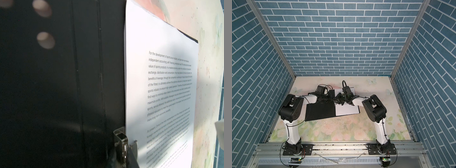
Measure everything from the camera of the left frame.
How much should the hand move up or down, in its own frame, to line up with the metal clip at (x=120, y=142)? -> 1.6cm up
